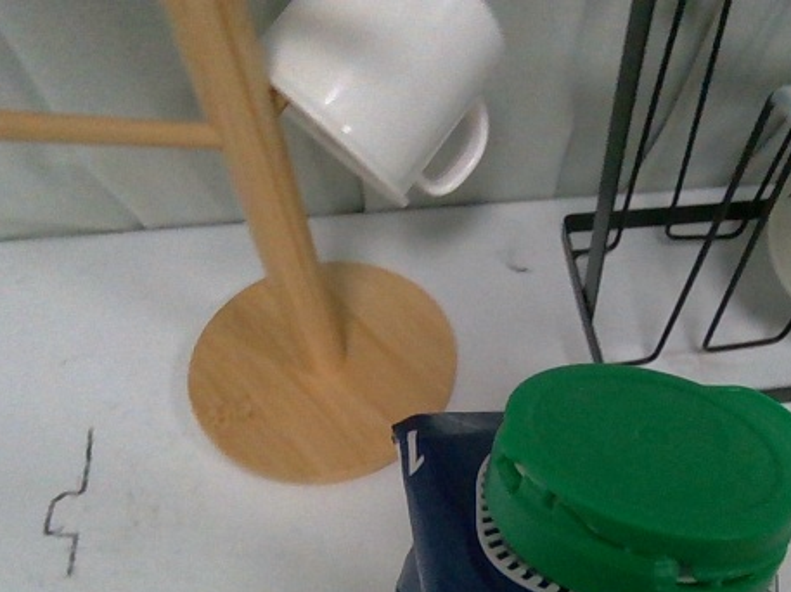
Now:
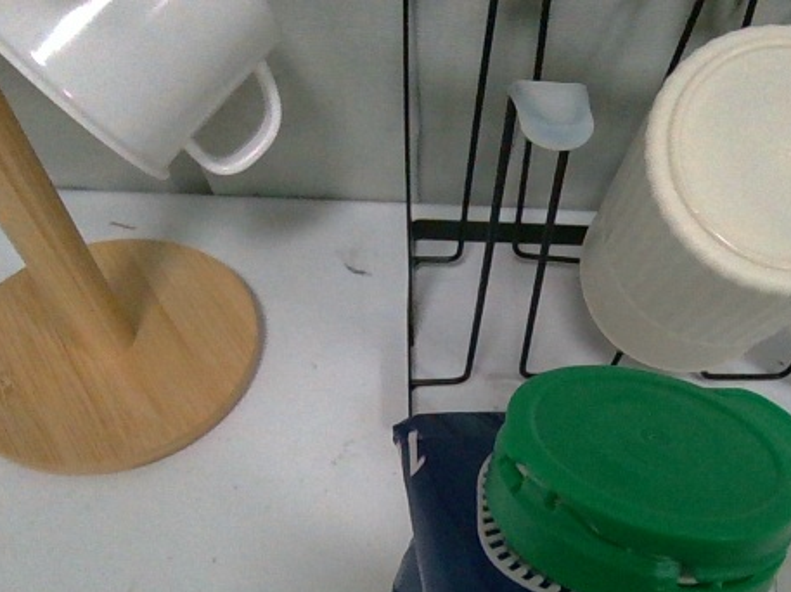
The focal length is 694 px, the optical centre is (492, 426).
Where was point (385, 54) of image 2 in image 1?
[559, 65]
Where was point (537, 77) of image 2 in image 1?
[705, 70]
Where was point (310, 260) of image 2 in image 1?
[475, 263]
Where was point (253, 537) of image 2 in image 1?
hidden
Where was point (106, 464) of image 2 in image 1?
[355, 472]
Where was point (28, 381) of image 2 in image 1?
[266, 405]
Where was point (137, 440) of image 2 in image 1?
[377, 447]
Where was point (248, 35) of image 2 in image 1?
[487, 68]
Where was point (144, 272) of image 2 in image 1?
[338, 292]
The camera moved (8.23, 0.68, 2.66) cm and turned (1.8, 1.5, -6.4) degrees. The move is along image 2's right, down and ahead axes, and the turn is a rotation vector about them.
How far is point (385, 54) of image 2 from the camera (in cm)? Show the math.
In image 1: (559, 65)
Lens distortion: small
With the camera's turn undone = (559, 65) rotated by (-1.8, -1.5, 6.4) degrees = (578, 102)
Parallax in x = 578 − 385 = 193 px
Pixels from centre = 578 − 492 = 86 px
Depth = (focal length × move right − pixels from centre × move ahead) / parallax = (694 × 8.23 − 86 × 2.66) / 193 = (5711.62 − 228.76) / 193 = 5482.86 / 193 = 28.4 cm
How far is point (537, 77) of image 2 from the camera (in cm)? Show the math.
In image 1: (705, 70)
Lens distortion: small
With the camera's turn undone = (705, 70) rotated by (-1.8, -1.5, 6.4) degrees = (718, 124)
Parallax in x = 718 − 537 = 181 px
Pixels from centre = 718 − 492 = 226 px
Depth = (focal length × move right − pixels from centre × move ahead) / parallax = (694 × 8.23 − 226 × 2.66) / 181 = (5711.62 − 601.16) / 181 = 5110.46 / 181 = 28.2 cm
